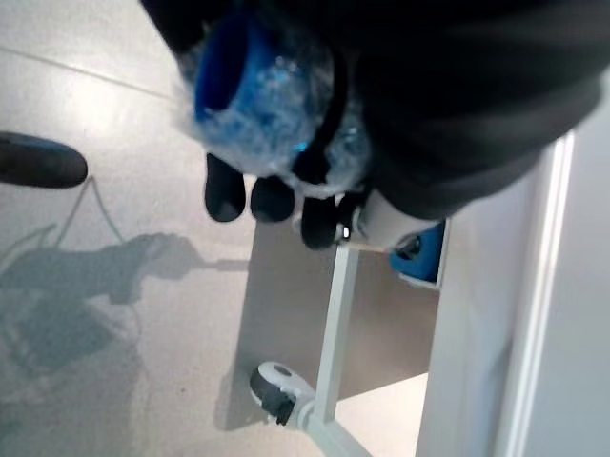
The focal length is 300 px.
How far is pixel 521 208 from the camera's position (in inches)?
8.60

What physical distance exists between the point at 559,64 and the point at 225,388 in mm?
705

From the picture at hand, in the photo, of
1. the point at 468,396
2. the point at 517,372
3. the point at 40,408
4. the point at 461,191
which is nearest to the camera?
the point at 461,191

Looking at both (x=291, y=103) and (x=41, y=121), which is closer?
(x=291, y=103)

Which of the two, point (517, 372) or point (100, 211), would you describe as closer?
point (517, 372)

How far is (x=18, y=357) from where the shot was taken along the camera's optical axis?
43.3cm

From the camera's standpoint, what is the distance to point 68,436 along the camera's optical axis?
0.479 metres

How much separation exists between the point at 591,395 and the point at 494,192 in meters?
0.194

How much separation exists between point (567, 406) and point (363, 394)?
0.808 m

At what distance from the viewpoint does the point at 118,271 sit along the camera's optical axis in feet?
1.619

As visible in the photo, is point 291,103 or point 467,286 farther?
point 467,286

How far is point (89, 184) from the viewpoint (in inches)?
18.13

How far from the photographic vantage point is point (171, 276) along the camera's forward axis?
540 millimetres

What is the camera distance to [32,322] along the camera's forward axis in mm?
438

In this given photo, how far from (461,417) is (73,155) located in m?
0.578

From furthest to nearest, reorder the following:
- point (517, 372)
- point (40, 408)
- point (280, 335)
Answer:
point (280, 335) → point (40, 408) → point (517, 372)

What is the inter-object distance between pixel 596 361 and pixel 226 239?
1.774 ft

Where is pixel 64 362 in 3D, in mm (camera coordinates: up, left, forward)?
(-183, 384, 466)

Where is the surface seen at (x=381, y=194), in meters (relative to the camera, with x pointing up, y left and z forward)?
(0.016, -0.022, 0.093)

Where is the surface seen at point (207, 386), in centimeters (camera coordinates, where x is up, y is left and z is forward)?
(-28.5, 20.8, 60.5)

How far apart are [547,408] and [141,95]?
2.065 feet

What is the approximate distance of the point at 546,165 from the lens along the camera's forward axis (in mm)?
207

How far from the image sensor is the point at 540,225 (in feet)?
0.666
